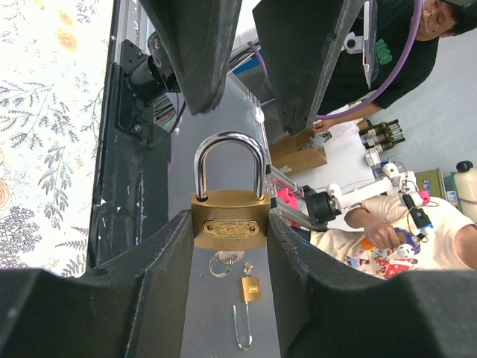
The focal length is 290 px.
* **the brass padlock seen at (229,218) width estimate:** 3.1 centimeters
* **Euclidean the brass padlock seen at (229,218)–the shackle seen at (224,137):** 3.7 centimeters
